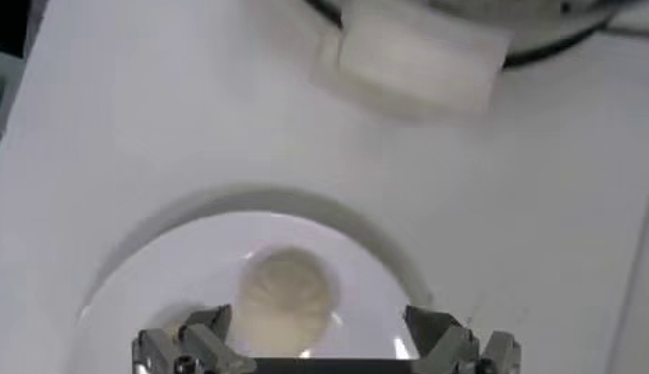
Question: Can you tell how far pixel [428, 61] is from the camera?
A: 0.223 meters
B: 0.377 meters
Answer: A

Question: How far does pixel [400, 356] lie from the point of view of this shot?
A: 0.392 meters
B: 0.188 meters
Answer: A

Question: please estimate depth for pixel [285, 71]
A: 0.239 meters
B: 0.417 meters
C: 0.729 meters
Answer: B

Question: So how far is pixel [400, 356] from pixel [332, 96]?
A: 0.147 meters
B: 0.239 meters
C: 0.091 meters
Answer: B

Question: Say the depth of pixel [332, 96].
A: 0.141 meters
B: 0.244 meters
C: 0.422 meters
D: 0.731 meters
Answer: C

Question: What's the camera's distance to pixel [9, 227]?
A: 0.370 meters
B: 0.754 meters
Answer: A

Question: depth of pixel [164, 70]
A: 0.401 meters
B: 0.222 meters
Answer: A

Question: What's the camera depth reading for pixel [202, 124]?
A: 0.403 meters
B: 0.664 meters
Answer: A

